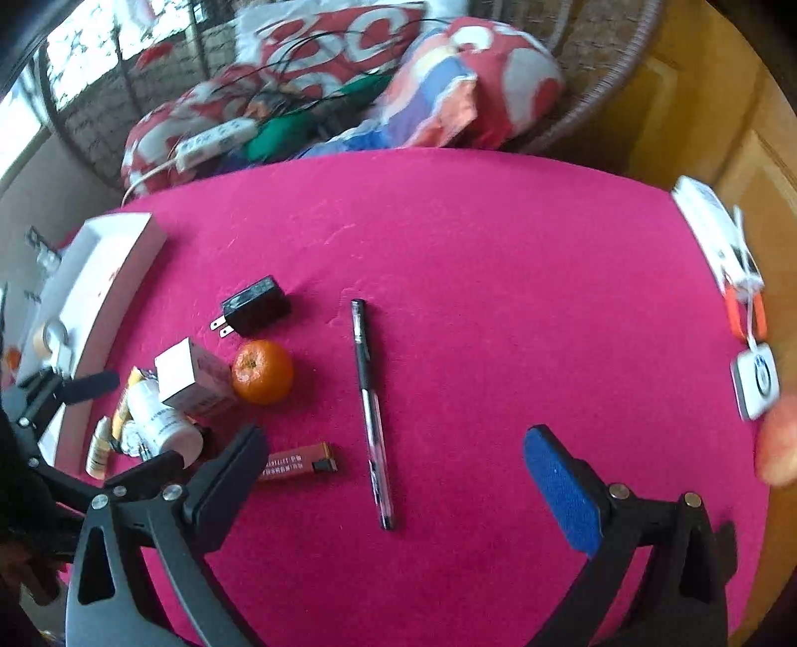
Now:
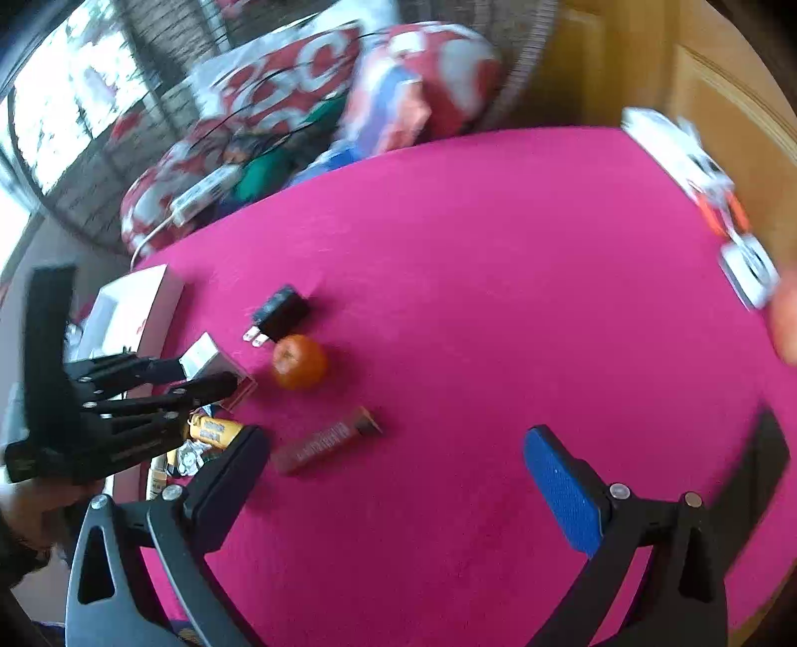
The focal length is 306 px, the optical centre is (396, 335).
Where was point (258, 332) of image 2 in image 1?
[226, 323]
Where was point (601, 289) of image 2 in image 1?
[610, 367]
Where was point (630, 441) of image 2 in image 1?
hidden
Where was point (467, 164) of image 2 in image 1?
[501, 185]
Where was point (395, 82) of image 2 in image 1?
[448, 75]
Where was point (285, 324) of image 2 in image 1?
[258, 320]
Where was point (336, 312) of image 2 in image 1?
[318, 319]
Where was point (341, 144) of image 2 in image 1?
[370, 124]
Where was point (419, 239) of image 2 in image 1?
[429, 258]
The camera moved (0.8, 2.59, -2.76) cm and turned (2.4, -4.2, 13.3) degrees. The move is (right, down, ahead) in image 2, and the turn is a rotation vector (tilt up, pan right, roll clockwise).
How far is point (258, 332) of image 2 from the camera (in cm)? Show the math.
Same point in image 1: (226, 323)
Lens distortion: too large to triangulate
Depth by eye ≈ 22.2 cm
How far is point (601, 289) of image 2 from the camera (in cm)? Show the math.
Same point in image 1: (610, 367)
Lens distortion: too large to triangulate
Depth by eye ≈ 17.9 cm
